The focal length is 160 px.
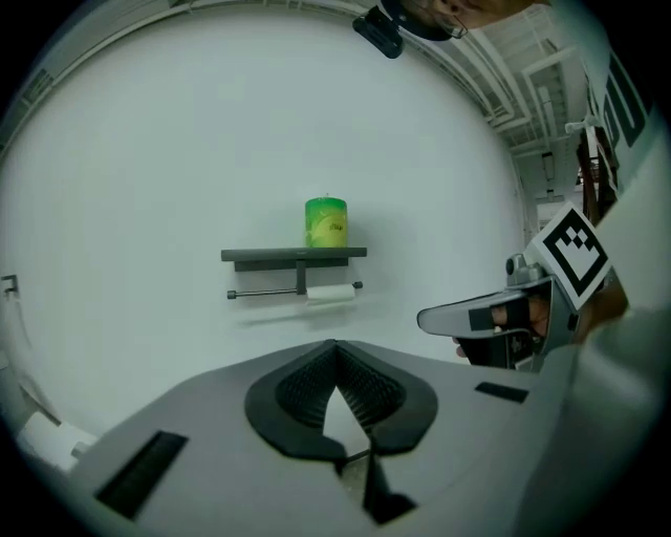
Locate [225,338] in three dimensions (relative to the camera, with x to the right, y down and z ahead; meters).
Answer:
(-0.258, 0.167, 0.311)

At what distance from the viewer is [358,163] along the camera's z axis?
1.319ft

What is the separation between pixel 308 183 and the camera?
14.24 inches

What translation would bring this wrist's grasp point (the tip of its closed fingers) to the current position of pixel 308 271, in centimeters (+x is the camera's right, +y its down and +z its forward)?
(-7.2, -4.4, 26.6)

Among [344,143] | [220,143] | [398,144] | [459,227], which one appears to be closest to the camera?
[220,143]

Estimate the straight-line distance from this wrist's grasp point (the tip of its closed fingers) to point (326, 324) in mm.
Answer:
306

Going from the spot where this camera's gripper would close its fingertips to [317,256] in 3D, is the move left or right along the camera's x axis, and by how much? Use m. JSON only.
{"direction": "left", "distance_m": 0.042}

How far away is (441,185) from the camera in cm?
53.2

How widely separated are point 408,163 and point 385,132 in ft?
0.432

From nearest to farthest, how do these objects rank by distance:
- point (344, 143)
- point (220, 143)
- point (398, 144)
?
point (220, 143), point (344, 143), point (398, 144)

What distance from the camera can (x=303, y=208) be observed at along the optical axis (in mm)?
362

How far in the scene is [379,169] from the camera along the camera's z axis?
1.398 ft

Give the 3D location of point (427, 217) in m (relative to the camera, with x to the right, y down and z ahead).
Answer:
(0.328, -0.178, 0.505)

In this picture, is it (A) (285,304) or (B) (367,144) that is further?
(B) (367,144)

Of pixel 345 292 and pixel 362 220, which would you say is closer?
pixel 345 292

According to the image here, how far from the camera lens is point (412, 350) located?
1.719 feet

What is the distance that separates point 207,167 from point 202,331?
38.7 centimetres

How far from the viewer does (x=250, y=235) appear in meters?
0.324

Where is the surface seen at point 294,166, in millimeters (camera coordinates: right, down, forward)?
(-102, -250, 345)

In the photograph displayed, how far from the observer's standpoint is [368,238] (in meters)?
0.428

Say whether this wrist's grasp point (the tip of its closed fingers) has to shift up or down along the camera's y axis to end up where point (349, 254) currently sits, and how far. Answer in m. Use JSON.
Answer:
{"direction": "up", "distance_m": 0.079}

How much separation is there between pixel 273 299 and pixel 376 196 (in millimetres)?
394

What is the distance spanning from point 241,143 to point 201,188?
14.7 cm

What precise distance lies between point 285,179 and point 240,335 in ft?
1.263

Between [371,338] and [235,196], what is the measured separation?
0.526 metres

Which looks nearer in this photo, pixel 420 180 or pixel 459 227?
pixel 420 180

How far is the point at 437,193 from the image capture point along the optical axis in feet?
1.714
